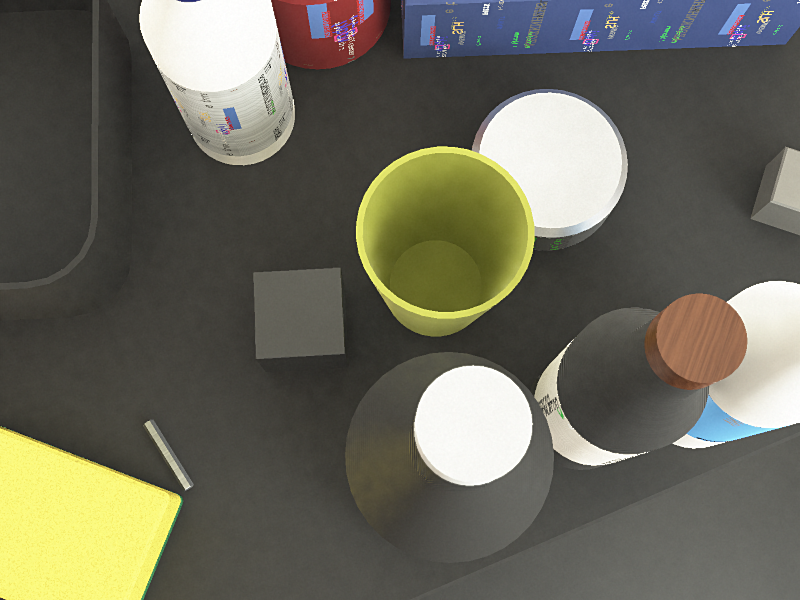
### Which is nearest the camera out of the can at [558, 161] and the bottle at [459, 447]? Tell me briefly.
Should be the bottle.

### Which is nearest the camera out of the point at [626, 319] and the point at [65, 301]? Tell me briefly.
Should be the point at [626, 319].

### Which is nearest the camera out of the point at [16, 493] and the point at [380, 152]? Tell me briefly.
Should be the point at [16, 493].

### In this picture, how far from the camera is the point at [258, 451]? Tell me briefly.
It's 567mm away.

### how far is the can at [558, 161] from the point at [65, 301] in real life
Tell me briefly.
Straight line: 271mm.

